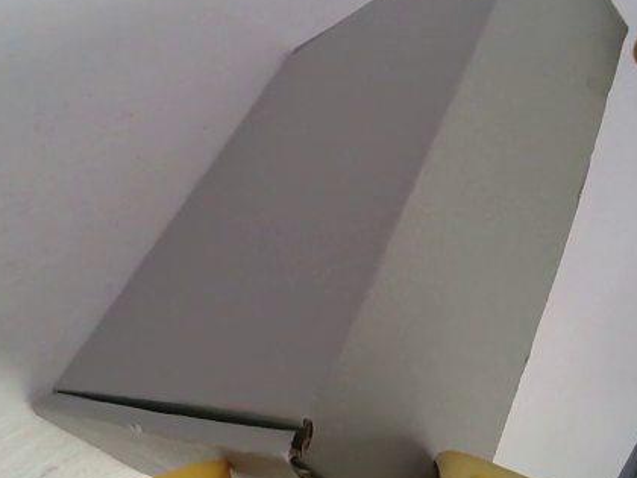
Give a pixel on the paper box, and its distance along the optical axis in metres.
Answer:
(401, 239), 0.097 metres

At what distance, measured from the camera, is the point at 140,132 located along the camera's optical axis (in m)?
0.179

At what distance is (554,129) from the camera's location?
0.438 ft

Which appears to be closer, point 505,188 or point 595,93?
point 505,188

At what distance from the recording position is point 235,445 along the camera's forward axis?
0.085 m

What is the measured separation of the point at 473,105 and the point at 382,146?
0.063 ft

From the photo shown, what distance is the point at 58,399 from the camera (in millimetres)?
144

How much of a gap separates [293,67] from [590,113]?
0.102 m

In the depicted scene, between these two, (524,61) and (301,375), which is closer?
(301,375)

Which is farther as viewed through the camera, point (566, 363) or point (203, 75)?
point (566, 363)

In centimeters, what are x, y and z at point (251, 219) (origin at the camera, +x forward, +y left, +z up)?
(14.2, 1.6, 0.5)

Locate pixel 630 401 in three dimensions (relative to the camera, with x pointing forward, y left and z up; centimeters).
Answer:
(37.5, -20.1, -10.4)

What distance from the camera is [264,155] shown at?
0.168 meters

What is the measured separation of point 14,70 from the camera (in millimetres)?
158

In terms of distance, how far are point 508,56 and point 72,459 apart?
14.3cm

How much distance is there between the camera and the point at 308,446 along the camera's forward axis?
77mm

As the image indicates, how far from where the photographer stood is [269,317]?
0.104 m

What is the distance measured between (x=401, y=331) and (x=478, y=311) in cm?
2.1
